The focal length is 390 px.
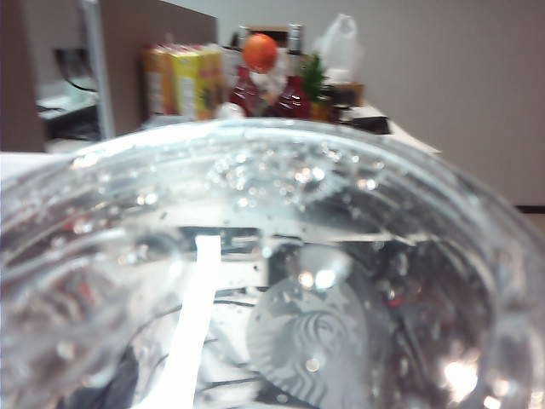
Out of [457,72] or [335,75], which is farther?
[457,72]

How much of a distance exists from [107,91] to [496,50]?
69.54 inches

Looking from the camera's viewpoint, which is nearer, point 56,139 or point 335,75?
point 56,139

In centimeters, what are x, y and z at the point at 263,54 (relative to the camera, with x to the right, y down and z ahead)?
(-3.3, -30.4, 78.3)

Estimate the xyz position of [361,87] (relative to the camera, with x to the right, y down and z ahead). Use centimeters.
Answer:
(31.7, -45.9, 150.4)

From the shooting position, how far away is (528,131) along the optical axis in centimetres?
194.2

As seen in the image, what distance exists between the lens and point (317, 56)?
906 mm

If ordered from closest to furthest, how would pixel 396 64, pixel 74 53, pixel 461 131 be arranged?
pixel 74 53 < pixel 396 64 < pixel 461 131

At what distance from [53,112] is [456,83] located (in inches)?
65.54

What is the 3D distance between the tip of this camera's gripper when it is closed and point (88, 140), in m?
1.070

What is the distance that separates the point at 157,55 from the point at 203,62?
0.095 m

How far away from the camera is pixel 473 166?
200.1 cm

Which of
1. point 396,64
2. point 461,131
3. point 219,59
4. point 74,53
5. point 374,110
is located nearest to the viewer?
point 219,59

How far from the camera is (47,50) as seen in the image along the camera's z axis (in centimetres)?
90.6

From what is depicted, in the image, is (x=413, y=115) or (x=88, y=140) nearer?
(x=88, y=140)

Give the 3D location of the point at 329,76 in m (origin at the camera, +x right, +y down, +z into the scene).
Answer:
(0.192, -0.502, 1.504)

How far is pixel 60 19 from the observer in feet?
3.115

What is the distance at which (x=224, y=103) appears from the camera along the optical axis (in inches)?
35.73

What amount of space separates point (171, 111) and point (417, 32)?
1352 millimetres

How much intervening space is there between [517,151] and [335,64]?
112.7cm

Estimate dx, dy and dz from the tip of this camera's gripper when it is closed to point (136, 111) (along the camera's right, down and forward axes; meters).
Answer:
(-0.290, -0.235, 0.716)

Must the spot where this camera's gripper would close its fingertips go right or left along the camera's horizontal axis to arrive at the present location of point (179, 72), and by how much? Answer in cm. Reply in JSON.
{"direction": "left", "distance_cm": 19.3}

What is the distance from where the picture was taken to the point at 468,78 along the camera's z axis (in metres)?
1.818

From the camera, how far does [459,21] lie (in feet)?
5.642

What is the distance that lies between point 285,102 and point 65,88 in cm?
61.6

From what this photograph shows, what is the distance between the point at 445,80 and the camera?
1.810 meters
